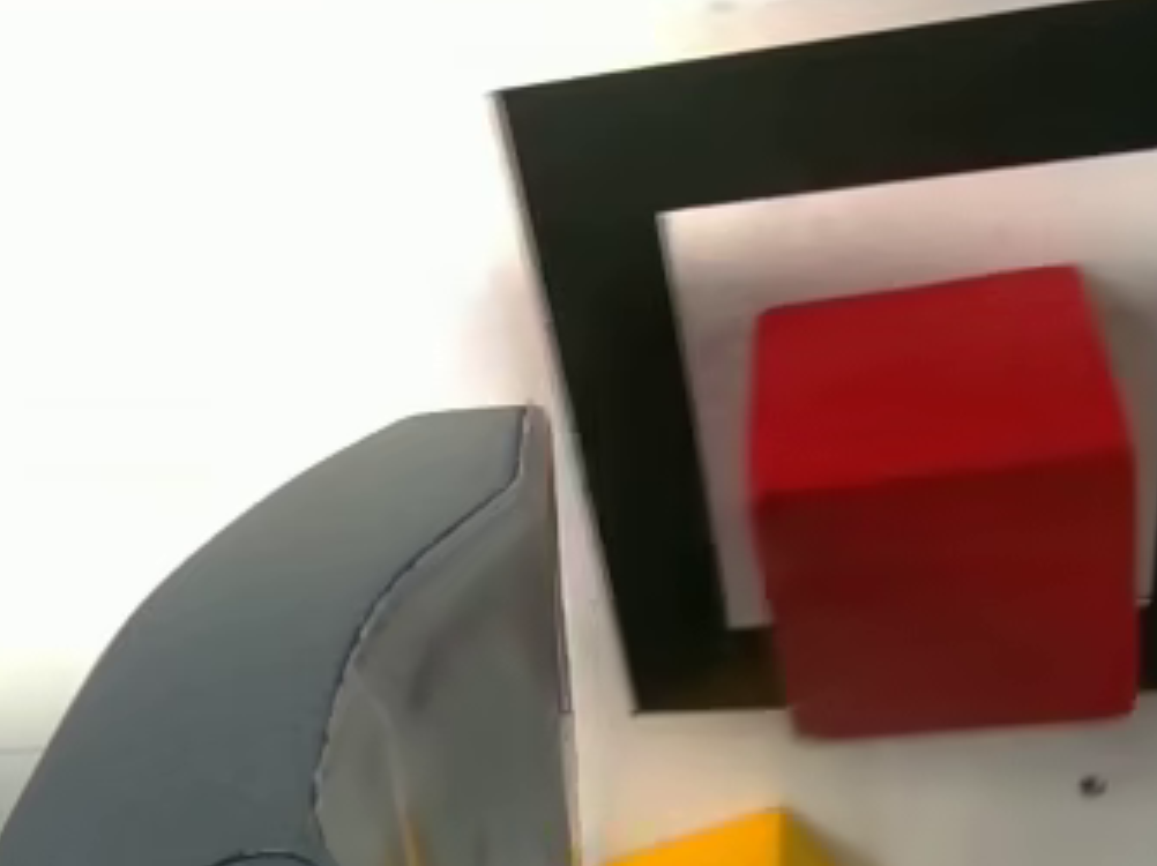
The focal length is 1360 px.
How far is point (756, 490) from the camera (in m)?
0.15
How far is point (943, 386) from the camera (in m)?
0.15
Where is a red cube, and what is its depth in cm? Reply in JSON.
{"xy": [940, 431], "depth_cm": 14.7}
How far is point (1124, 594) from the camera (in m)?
0.15
